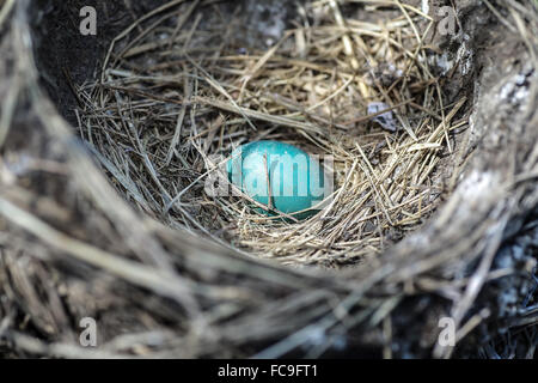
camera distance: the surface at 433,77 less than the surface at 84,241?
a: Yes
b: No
b: No

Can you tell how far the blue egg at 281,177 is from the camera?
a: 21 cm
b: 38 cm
a: 21 cm

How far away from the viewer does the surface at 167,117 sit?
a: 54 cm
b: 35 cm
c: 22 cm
c: 22 cm

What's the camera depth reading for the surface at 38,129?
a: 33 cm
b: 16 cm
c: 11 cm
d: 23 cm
b: 16 cm

